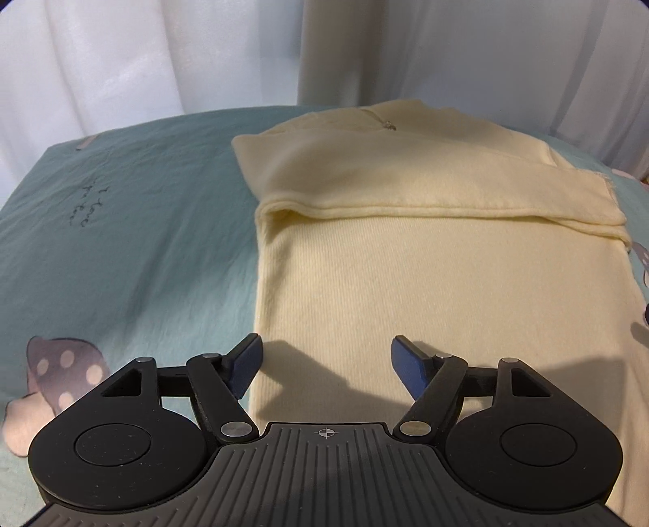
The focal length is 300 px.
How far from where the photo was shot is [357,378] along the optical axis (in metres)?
0.149

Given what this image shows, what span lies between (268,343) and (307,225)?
0.295 feet

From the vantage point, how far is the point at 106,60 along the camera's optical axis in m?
0.253

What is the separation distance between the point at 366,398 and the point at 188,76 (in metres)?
0.420

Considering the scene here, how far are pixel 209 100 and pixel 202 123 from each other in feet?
0.223

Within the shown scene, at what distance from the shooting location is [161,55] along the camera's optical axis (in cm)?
27.9

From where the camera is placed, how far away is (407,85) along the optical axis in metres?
0.372

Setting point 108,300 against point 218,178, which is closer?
point 108,300

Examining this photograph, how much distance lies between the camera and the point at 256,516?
3.6cm

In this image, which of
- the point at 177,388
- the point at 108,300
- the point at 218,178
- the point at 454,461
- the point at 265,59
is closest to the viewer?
the point at 454,461

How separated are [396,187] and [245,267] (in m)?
0.136

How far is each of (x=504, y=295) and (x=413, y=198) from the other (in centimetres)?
10.5

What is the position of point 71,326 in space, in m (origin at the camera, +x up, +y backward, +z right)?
(-0.044, -0.162, -0.189)

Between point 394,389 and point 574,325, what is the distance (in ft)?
0.488

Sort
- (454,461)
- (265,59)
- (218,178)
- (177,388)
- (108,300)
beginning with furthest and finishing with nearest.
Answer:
(265,59), (218,178), (108,300), (177,388), (454,461)

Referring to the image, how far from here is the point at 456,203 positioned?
234 millimetres

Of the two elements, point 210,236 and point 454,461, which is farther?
point 210,236

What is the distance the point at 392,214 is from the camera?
0.223m

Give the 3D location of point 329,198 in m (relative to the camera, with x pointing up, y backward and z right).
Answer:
(0.053, -0.229, 0.001)

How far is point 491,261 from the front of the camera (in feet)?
0.652

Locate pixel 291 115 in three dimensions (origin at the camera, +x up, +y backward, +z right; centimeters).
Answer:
(18.0, -33.1, -4.2)

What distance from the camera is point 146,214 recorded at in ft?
0.728

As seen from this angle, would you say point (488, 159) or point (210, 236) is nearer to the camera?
point (210, 236)
